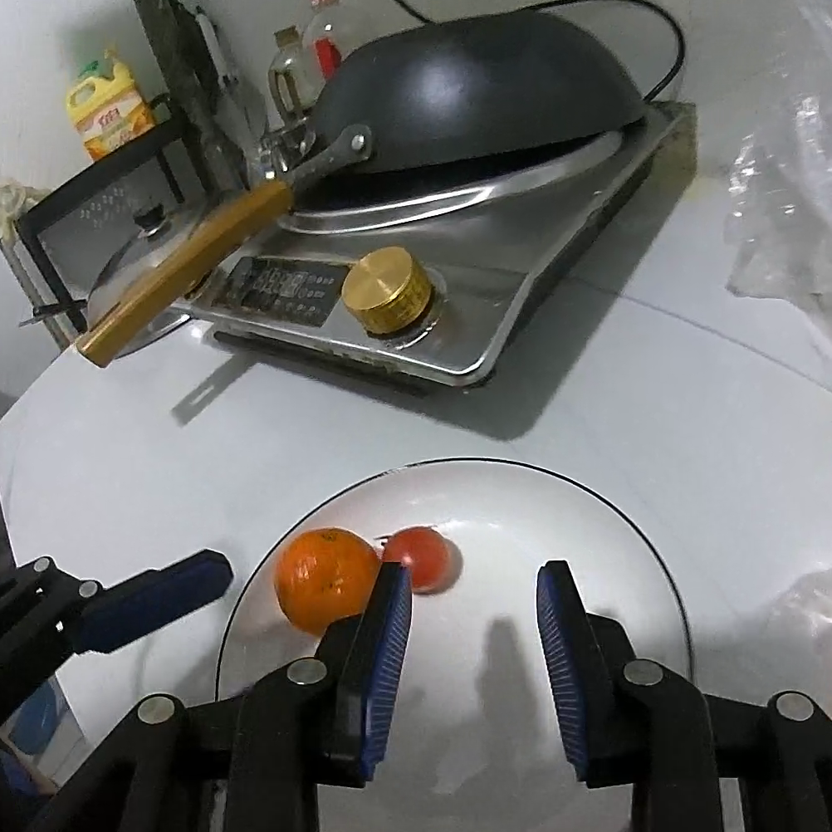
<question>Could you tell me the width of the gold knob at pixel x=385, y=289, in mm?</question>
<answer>About 37 millimeters, judging by the image.</answer>
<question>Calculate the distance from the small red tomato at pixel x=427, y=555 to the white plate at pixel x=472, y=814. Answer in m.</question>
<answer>Straight line: 0.102 meters.</answer>
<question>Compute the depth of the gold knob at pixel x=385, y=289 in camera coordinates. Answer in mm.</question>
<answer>Its depth is about 216 millimeters.</answer>
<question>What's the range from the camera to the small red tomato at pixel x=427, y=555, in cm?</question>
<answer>Depth: 19.8 centimeters.</answer>
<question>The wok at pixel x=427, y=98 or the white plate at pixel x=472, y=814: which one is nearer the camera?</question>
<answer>Closer: the white plate</answer>
